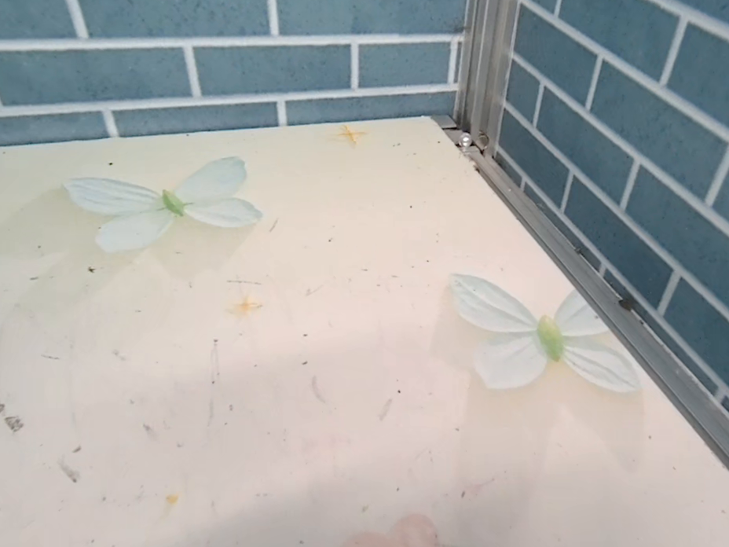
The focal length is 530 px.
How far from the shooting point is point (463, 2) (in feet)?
1.530

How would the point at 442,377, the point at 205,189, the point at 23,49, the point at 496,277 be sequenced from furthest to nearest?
the point at 23,49 → the point at 205,189 → the point at 496,277 → the point at 442,377

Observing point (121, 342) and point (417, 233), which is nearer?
point (121, 342)

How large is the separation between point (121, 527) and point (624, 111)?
1.145 feet

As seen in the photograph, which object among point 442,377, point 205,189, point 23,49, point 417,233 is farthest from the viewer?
point 23,49

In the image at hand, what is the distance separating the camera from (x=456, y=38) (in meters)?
0.481

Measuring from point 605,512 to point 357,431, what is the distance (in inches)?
4.32

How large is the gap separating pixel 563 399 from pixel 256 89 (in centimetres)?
34.3

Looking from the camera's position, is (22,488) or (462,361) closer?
(22,488)

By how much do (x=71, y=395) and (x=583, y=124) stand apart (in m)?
0.352

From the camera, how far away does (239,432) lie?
0.765 ft

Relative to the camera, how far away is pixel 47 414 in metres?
0.243

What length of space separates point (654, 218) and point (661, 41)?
0.328 feet

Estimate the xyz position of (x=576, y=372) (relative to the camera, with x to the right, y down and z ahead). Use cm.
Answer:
(11.0, 4.8, 25.5)

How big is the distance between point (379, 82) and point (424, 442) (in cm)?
34.3

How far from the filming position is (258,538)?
198 millimetres

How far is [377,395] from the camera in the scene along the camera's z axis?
0.246 meters

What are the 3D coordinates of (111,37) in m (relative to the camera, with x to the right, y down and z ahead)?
(-0.168, -0.149, 0.418)

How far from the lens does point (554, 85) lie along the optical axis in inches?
16.20

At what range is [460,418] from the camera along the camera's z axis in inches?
9.30

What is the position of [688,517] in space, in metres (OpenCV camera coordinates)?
(0.136, 0.096, 0.196)

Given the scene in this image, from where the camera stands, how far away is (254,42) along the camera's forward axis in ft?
1.452

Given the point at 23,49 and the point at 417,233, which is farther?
the point at 23,49
